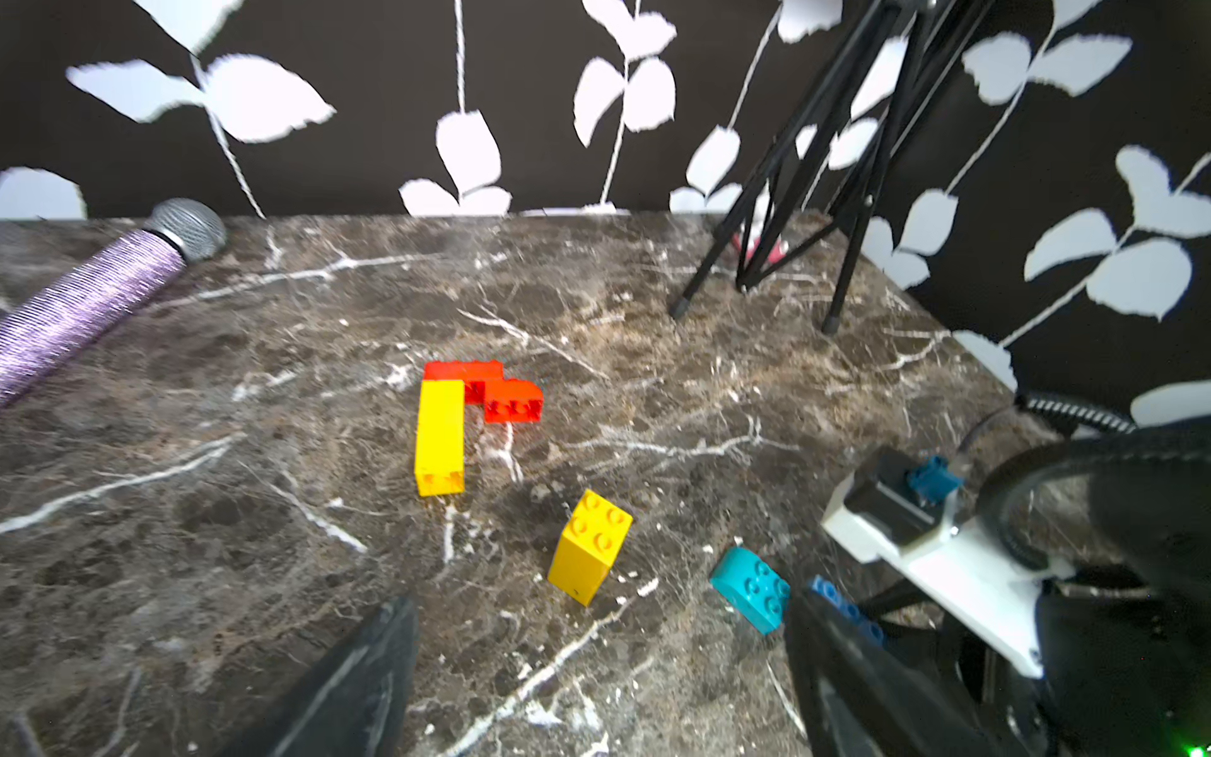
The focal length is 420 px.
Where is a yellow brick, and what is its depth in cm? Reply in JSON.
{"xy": [595, 532], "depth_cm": 24.2}
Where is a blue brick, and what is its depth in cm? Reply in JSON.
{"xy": [746, 581], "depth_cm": 30.0}
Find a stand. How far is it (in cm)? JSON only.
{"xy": [830, 111], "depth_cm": 40.2}
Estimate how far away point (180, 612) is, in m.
0.245
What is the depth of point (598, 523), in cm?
24.6
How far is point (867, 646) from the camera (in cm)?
7.3
